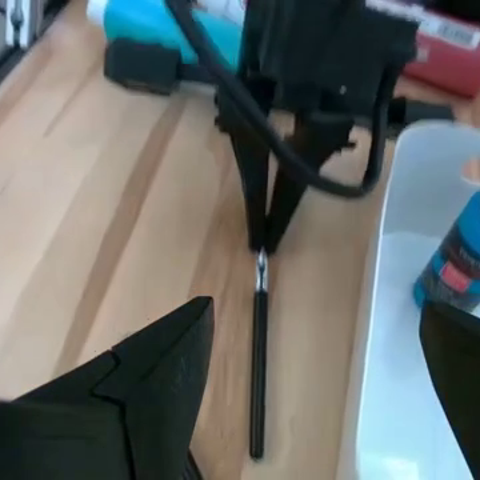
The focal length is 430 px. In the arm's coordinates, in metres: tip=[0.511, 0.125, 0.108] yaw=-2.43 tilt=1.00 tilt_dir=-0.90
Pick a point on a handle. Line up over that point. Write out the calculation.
Handle: pixel (258, 374)
Going straight down, the gripper lands at: (282, 430)
Gap right in the image: about -0.013 m
Gap up in the image: about 0.025 m
Image right, in the arm's axes = (cos(yaw), sin(yaw)) = (cos(-2.43), sin(-2.43)) = (-0.757, -0.653)
Image up, in the arm's axes = (-sin(yaw), cos(yaw)) = (0.653, -0.757)
Move = gap right * image right + gap up * image up = -0.013 * (-0.757, -0.653) + 0.025 * (0.653, -0.757) = (0.026, -0.010) m
Goal = tip + move = (0.511, 0.125) + (0.026, -0.010) = (0.537, 0.115) m
Distance to move = sqrt(0.026^2 + (-0.010)^2) = 0.028 m
Lined up before the move (within 0.02 m)? 0.028 >= 0.02, so no
